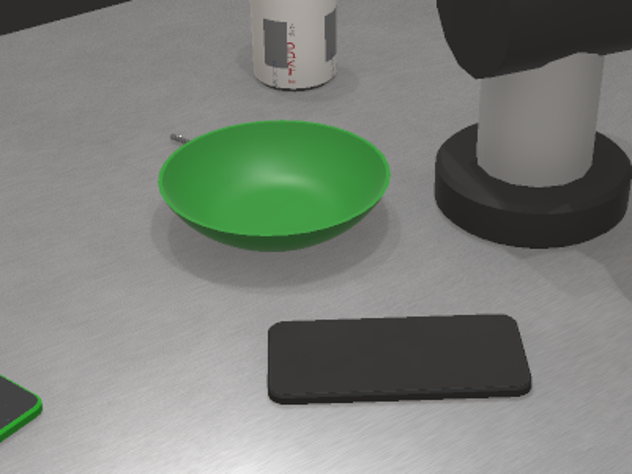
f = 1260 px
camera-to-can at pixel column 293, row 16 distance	106.4 cm.
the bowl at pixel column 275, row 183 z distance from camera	96.2 cm.
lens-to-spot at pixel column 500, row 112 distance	87.4 cm.
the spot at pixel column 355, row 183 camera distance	93.6 cm.
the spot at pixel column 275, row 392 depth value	74.6 cm.
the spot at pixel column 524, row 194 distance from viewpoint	88.2 cm.
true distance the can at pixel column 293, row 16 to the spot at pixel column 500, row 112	25.9 cm.
